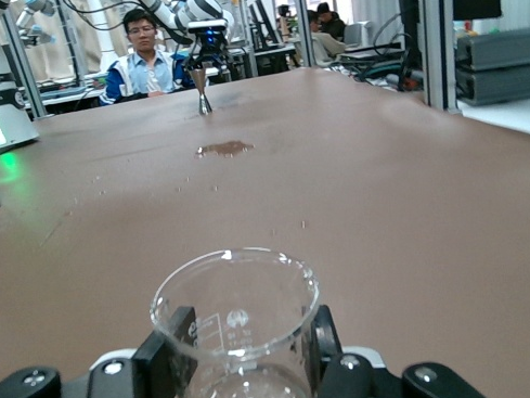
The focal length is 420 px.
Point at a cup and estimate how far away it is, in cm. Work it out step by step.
Pixel: (247, 372)
Opposite edges: (166, 338), (311, 338)
Span in pixels = 311 - 166 = 145 px
Real span ≈ 4.4 cm
Depth = focal length * real span / span in pixels = 420 * 4.4 / 145 = 12.7 cm
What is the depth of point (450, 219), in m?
0.38
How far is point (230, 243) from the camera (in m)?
0.40
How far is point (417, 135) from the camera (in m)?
0.63
